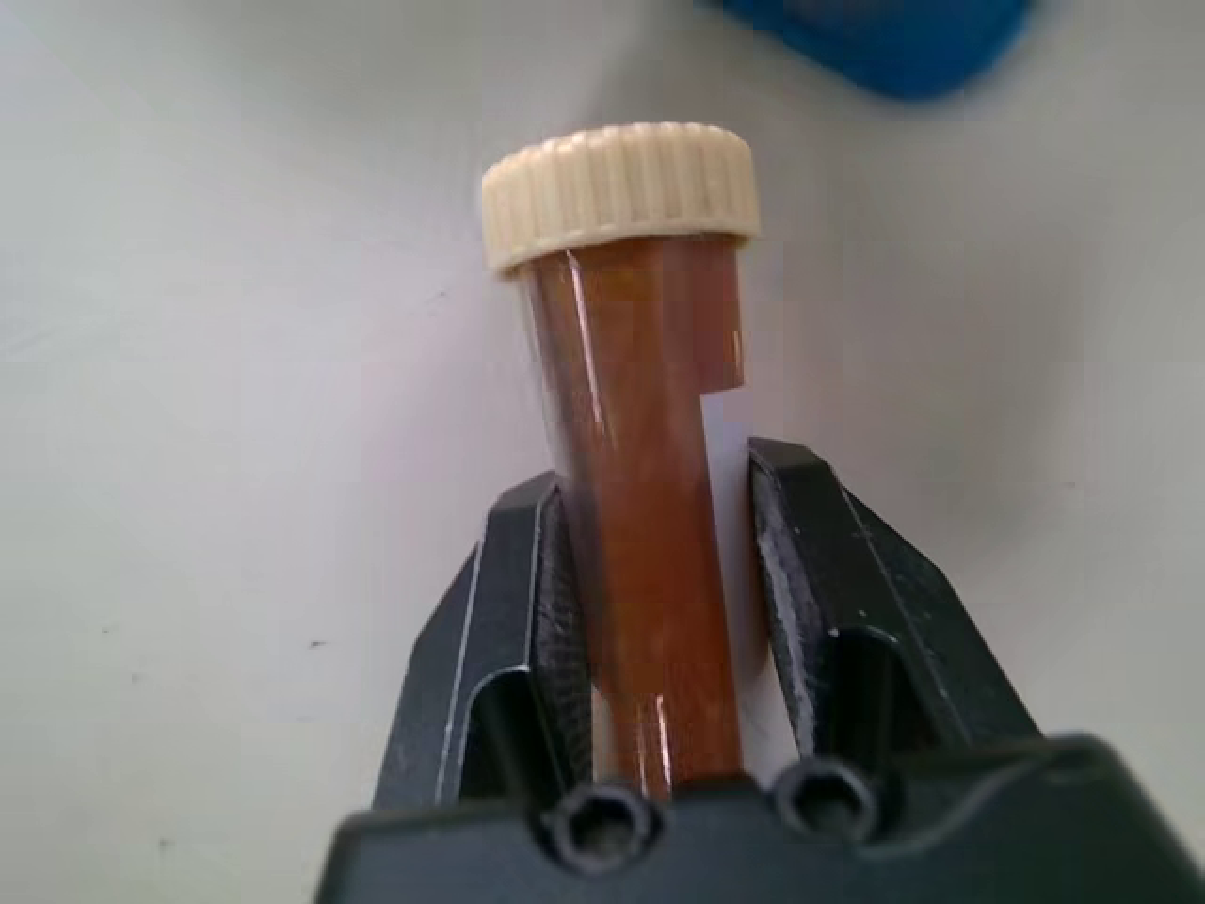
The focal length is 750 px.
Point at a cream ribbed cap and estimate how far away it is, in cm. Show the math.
Position in the image: (595, 187)
Endpoints: (483, 208), (752, 172)
Apparent size = √((752 - 483)² + (208 - 172)²) = 271 px
True size ≈ 3.0 cm
Distance = focal length · true size / apparent size = 750 · 3.0 / 271 = 8.3 cm
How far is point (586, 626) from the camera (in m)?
0.089
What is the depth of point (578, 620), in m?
0.087
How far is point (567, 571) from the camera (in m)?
0.085
